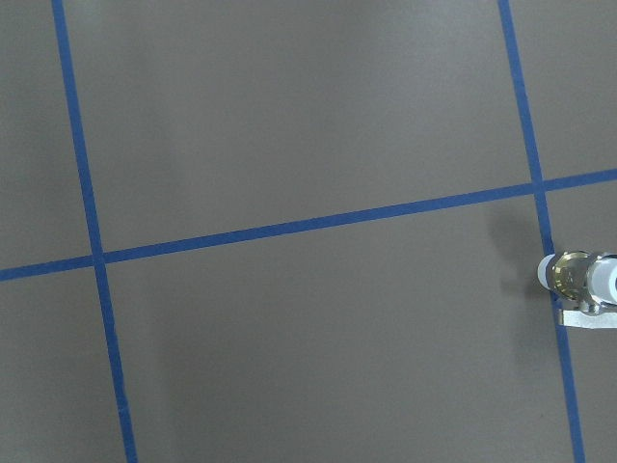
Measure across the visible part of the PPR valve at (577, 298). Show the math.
True size ≈ 6.0 cm
Opposite edges: (577, 251), (577, 326)
Size in the image = 326 - 251 = 75 px
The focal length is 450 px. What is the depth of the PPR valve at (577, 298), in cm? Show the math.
Distance from the camera = focal length · true size / size in the image = 450 · 6.0 / 75 = 36.0 cm
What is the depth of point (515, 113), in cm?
39.9
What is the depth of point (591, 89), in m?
0.40
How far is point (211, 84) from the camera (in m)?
0.40
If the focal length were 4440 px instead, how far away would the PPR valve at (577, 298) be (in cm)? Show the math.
Distance from the camera = focal length · true size / size in the image = 4440 · 6.0 / 75 = 355.2 cm
